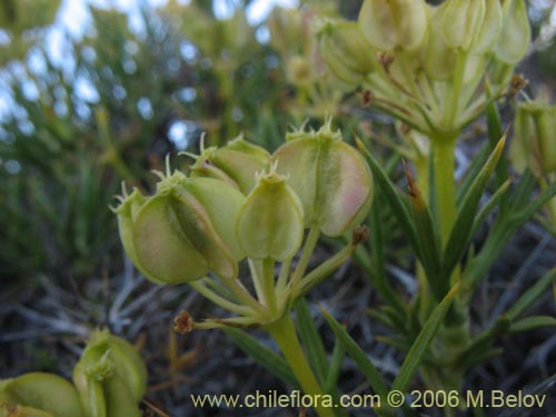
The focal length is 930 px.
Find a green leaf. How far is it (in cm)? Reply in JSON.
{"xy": [468, 214], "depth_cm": 9.2}
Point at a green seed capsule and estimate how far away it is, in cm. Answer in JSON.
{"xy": [182, 229], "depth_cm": 8.6}
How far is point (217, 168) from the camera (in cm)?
9.0
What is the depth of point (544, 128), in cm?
10.0
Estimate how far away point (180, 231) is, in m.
0.086
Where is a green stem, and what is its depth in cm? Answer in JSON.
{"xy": [445, 181], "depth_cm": 10.2}
